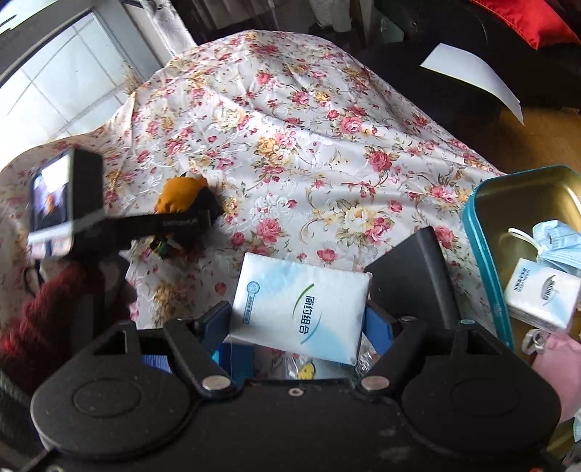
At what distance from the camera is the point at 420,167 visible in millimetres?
232

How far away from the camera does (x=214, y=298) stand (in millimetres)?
233

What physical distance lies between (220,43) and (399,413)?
1.834ft

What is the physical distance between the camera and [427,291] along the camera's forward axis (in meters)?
0.15

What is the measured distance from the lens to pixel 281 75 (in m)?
0.33

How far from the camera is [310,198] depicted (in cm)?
24.5

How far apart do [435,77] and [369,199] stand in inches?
15.86

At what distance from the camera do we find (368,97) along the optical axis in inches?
12.16

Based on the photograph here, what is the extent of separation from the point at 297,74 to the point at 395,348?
1.225 feet

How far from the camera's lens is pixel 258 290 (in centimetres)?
13.0

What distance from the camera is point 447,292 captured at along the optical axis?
136mm

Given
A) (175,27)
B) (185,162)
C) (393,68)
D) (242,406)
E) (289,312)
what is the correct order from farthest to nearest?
(175,27), (393,68), (185,162), (289,312), (242,406)

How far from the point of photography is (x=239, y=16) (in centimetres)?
48.6

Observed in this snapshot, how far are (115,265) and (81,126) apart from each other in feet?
9.44

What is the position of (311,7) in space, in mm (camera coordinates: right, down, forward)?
(47, -724, 612)

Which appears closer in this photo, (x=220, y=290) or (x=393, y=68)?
(x=220, y=290)

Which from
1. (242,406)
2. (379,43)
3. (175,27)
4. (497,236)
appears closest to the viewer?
(242,406)

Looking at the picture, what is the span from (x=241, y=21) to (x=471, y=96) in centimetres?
55.4

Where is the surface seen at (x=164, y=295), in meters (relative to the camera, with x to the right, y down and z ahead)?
(-0.134, 0.056, 0.250)

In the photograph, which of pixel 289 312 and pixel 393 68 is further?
pixel 393 68

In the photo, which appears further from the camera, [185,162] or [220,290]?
[185,162]

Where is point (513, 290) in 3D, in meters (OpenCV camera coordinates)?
(0.177, 0.041, 0.166)

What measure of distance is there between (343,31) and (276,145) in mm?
680
